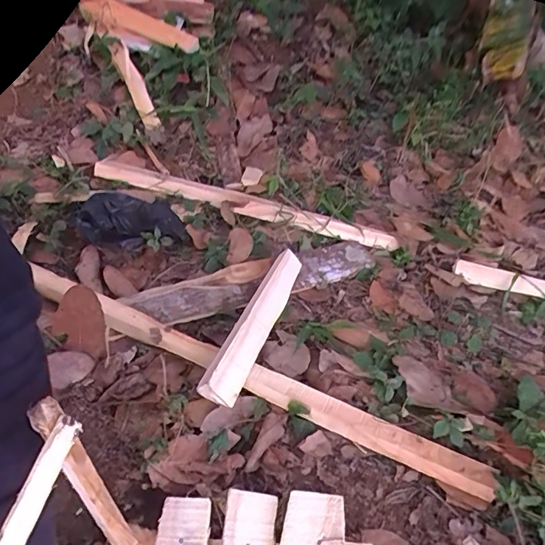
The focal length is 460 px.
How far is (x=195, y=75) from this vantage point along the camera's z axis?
114.4 cm

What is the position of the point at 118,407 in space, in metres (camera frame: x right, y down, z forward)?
(-0.207, 0.182, 0.625)

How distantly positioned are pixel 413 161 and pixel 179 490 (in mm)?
988

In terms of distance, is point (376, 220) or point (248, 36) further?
point (248, 36)

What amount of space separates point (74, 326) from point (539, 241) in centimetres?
92.8

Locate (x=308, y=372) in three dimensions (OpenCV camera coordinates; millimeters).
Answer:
(54, 149, 692)

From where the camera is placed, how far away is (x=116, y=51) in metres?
1.110

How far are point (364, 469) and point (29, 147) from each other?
2.978 feet

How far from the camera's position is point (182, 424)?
1.952ft

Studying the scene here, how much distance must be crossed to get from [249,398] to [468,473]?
29.2 cm

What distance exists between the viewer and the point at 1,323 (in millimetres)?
336

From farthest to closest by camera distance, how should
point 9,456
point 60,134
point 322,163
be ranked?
point 322,163
point 60,134
point 9,456

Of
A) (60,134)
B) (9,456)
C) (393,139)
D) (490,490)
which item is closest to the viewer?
(9,456)

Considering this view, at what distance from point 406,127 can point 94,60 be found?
804 mm

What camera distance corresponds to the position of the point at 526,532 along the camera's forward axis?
53.9cm

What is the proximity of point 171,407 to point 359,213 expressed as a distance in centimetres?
63.1

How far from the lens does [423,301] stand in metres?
0.847

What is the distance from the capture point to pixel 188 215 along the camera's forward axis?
3.085 ft

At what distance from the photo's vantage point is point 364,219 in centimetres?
102.8

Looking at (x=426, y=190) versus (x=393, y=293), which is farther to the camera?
(x=426, y=190)

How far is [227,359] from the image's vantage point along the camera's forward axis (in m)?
0.625

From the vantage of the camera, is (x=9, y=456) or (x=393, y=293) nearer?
(x=9, y=456)

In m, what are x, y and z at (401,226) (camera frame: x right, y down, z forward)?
(0.277, -0.099, 1.000)
